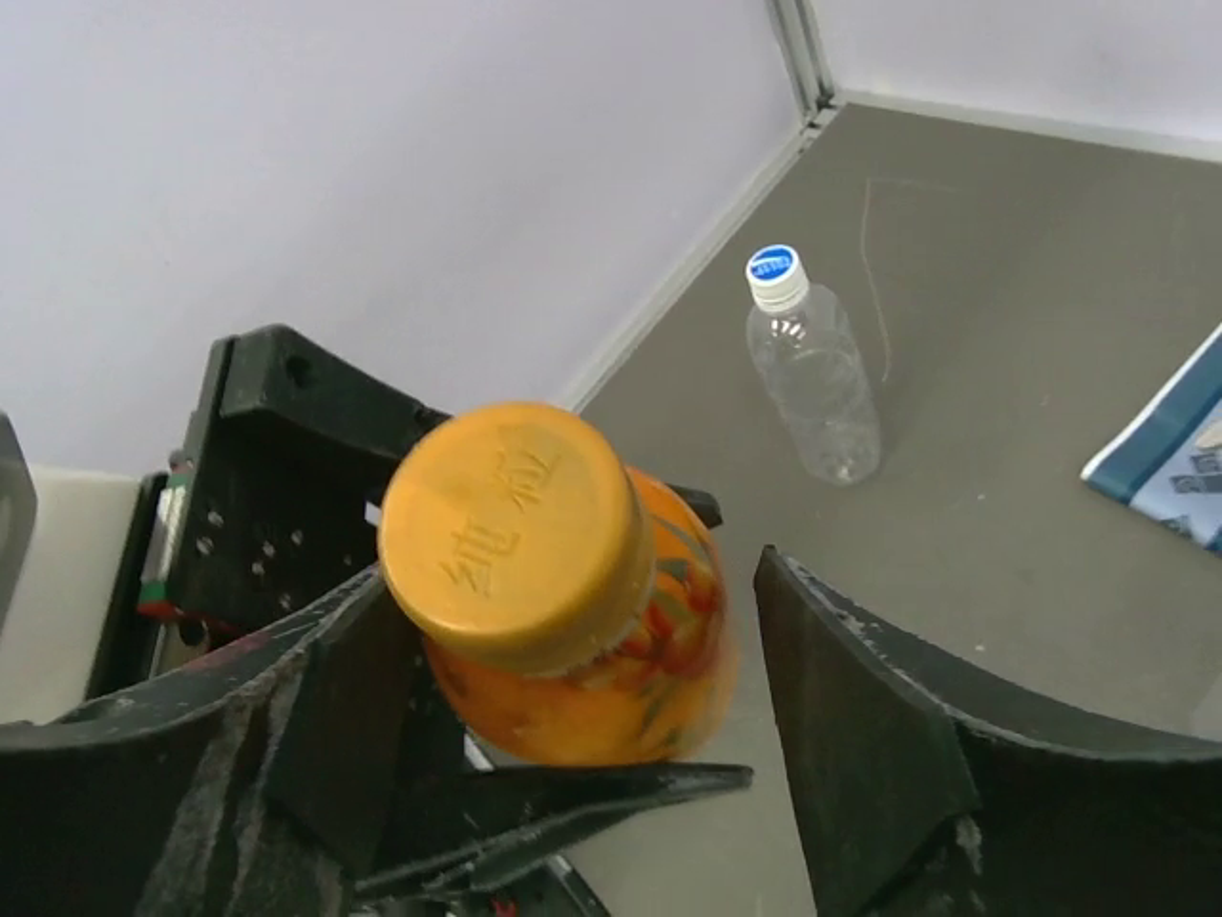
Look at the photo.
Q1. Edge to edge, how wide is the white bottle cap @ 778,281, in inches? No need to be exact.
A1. 1 inch.

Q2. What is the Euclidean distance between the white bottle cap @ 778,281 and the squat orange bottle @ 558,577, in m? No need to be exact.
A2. 0.35 metres.

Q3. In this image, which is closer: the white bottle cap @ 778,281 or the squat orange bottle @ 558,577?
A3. The squat orange bottle.

